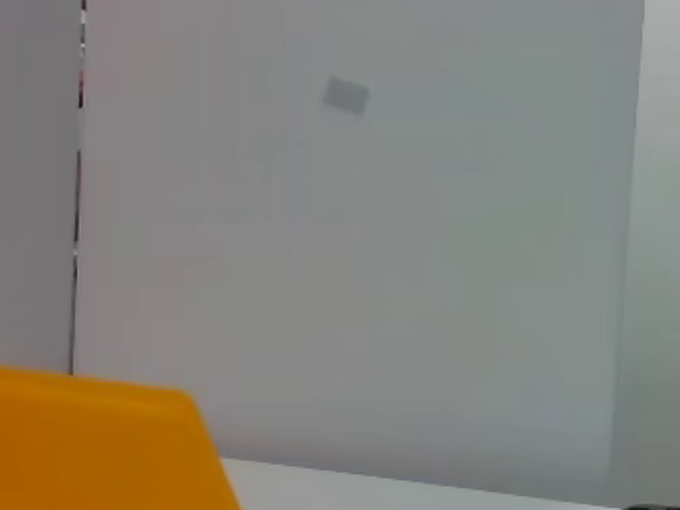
Prompt: Taking 59 centimeters as the threshold, is the spot at pixel x=556, y=433 beyond it from the camera? (Y/N)
Response: Y

Prompt: Could you tell me how far apart the spot at pixel x=151, y=161 and the spot at pixel x=410, y=362 really are?
Response: ~24.0 centimeters

Prompt: Could you estimate how far the spot at pixel x=151, y=161 is from the camera?
Response: 89.4 centimeters, roughly.

Prompt: how far away is the spot at pixel x=291, y=435 from the camera in this shot
Response: 88.1 centimeters or so.

